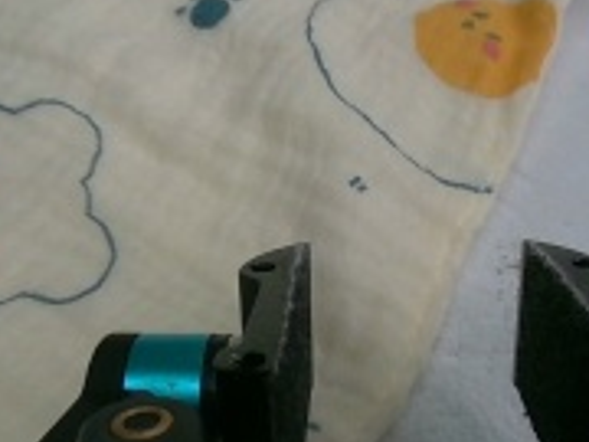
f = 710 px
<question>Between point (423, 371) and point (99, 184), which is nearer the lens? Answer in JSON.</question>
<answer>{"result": "point (423, 371)"}</answer>
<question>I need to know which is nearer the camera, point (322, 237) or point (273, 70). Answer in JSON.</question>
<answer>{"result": "point (322, 237)"}</answer>
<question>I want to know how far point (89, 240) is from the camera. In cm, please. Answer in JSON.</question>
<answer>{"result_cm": 13.0}</answer>
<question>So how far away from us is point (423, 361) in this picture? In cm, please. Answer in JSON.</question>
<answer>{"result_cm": 11.8}</answer>
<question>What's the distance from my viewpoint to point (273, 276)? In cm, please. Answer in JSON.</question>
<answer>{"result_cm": 9.1}</answer>
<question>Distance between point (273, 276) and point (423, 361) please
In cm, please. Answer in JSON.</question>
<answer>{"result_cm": 3.9}</answer>
